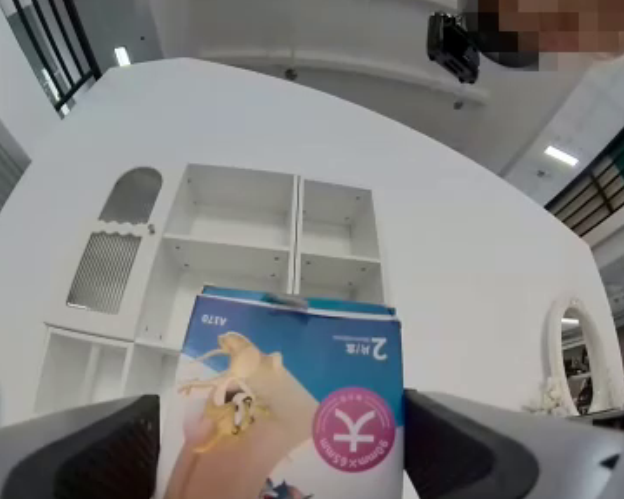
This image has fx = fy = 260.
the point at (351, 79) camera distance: 4.25 m
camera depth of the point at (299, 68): 4.11 m
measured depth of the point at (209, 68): 1.85 m
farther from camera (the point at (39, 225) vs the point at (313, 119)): the point at (313, 119)
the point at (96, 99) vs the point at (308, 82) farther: the point at (308, 82)
